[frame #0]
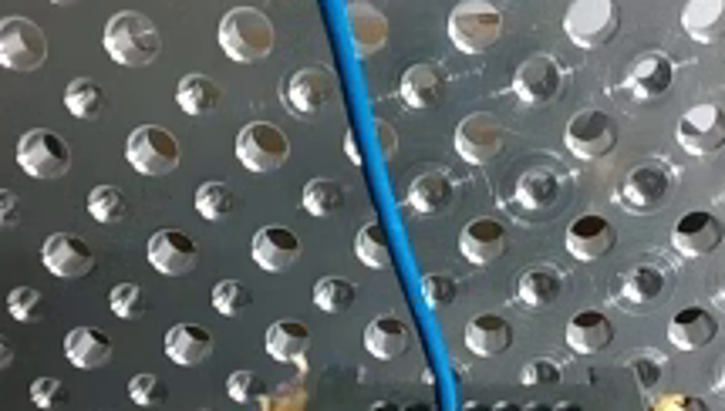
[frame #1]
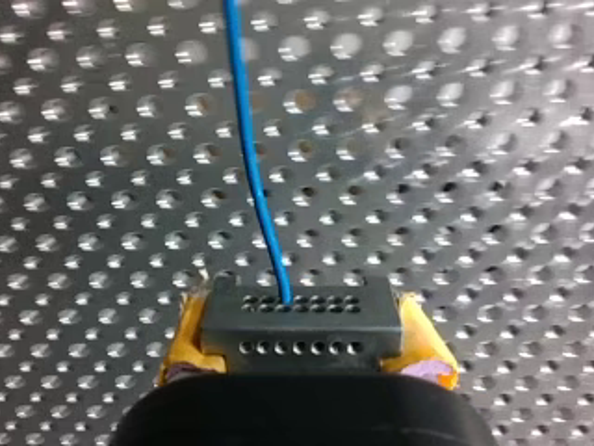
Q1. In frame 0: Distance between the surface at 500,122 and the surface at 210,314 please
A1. Somewhere around 2.7 inches.

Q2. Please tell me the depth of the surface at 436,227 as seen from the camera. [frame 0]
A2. 7.6 inches.

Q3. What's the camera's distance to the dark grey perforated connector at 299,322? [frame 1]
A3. The dark grey perforated connector at 299,322 sits about 4.5 inches away.

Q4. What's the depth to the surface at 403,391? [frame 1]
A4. I'd estimate 3.2 inches.

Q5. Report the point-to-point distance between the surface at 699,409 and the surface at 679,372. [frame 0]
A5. About 0.4 inches, straight-line.

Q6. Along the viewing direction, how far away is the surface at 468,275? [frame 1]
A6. I'd say 9.9 inches.

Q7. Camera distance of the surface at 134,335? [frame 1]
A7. It's roughly 10.9 inches from the lens.

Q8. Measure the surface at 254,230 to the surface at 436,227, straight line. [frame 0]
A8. 1.4 inches or so.

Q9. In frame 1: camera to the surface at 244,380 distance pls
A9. It's about 3.3 inches away.

